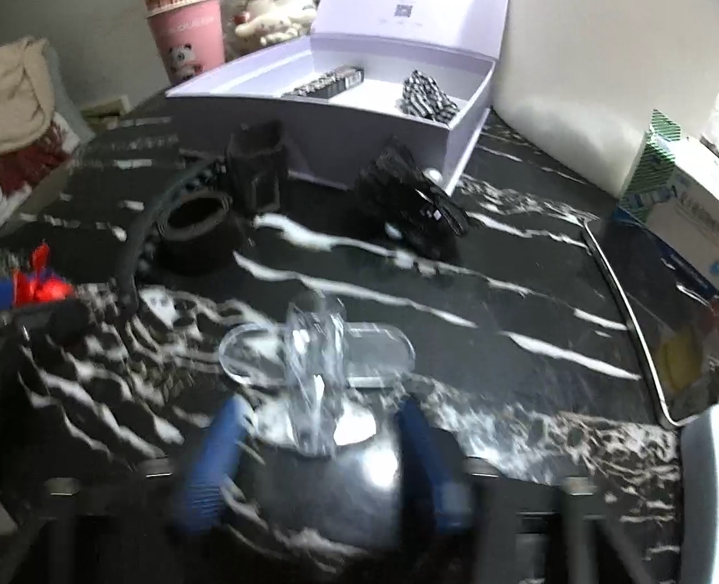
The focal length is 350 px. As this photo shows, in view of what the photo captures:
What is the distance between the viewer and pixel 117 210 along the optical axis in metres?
0.210

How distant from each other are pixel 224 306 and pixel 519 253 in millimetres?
163

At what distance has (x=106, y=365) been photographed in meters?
0.133

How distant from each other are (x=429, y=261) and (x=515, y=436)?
0.315 feet

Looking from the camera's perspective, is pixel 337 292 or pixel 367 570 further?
pixel 337 292

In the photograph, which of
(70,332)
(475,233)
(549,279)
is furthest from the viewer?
(475,233)

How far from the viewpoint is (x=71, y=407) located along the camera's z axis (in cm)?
11.7

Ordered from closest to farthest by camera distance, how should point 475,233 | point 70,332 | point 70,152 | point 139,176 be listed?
point 70,332 < point 475,233 < point 139,176 < point 70,152

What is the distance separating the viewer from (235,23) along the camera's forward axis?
0.355 m

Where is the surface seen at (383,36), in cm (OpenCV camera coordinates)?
(3.6, -28.3, 31.0)

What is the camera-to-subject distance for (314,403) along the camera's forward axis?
0.384 feet

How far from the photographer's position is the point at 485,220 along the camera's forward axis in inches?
7.95

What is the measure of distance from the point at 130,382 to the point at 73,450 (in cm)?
4.6

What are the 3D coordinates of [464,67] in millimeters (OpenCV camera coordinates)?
(117, -234, 298)

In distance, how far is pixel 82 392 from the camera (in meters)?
0.123

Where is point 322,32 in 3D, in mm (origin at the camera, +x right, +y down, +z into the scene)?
(-34, -312, 330)

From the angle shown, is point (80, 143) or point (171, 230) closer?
point (171, 230)

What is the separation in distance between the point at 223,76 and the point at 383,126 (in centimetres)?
19.5

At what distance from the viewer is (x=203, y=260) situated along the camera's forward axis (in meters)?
0.164

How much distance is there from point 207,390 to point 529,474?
0.448 ft

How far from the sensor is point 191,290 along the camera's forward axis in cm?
16.3

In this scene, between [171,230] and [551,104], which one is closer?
[171,230]

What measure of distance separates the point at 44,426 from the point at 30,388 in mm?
30
